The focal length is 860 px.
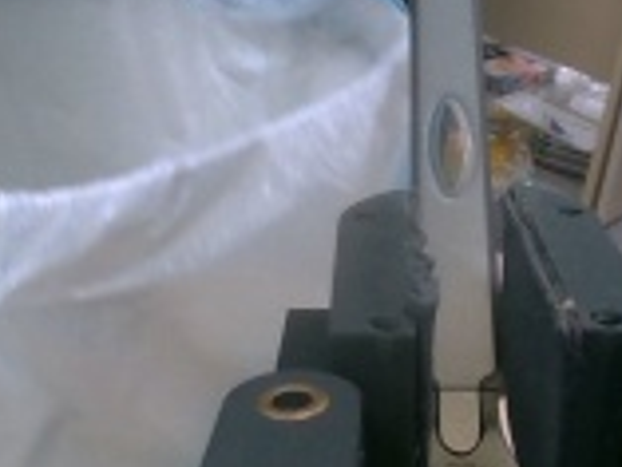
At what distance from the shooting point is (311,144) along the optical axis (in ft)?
0.704

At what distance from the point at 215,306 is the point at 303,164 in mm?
41

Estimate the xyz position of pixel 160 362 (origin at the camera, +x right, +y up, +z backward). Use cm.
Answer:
(-3.6, -3.1, -21.3)

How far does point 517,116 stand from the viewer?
2.039m

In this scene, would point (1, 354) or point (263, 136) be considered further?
point (263, 136)

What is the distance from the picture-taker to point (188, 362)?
21.9 centimetres

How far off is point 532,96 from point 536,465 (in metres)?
2.164

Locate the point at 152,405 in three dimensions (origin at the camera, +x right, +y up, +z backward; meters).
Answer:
(-0.039, -0.043, -0.222)

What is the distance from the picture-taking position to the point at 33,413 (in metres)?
0.201

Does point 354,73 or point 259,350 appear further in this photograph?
point 354,73

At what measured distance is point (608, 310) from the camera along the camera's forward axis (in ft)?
0.247

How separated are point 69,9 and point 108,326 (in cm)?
20.1

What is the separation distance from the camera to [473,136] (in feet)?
0.332

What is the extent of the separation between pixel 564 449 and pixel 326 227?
0.145 meters

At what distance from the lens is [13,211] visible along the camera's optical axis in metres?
0.176

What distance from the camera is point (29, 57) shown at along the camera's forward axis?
1.165 ft

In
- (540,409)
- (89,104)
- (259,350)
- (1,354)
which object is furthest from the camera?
(89,104)

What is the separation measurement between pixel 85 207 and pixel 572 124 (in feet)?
6.490

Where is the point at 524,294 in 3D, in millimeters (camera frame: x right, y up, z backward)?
(22, -6, -86)

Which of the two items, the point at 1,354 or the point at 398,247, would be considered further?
the point at 1,354

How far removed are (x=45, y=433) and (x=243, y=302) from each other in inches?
2.13

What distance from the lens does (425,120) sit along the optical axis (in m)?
0.103

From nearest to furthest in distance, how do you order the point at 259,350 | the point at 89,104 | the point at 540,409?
the point at 540,409, the point at 259,350, the point at 89,104
